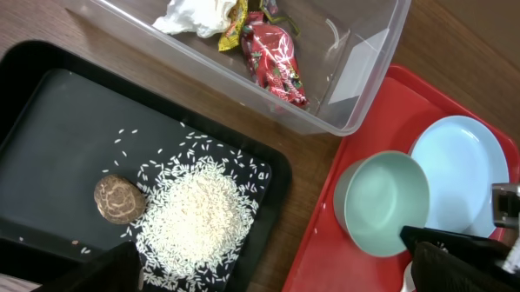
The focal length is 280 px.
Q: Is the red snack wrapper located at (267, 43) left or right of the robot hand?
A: left
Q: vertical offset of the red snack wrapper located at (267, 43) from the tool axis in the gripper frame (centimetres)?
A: up 4.9 centimetres
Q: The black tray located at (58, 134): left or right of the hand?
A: left
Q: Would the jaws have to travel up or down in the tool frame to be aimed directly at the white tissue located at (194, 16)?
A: up
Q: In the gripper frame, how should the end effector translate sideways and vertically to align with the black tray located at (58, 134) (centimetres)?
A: left 21.2 centimetres and down 2.6 centimetres
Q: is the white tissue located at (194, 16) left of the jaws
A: yes
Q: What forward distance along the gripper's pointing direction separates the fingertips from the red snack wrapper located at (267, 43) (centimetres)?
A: 25.0 centimetres
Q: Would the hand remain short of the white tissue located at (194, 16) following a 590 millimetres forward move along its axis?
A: no
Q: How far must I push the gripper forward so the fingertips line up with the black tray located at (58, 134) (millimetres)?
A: 180 millimetres
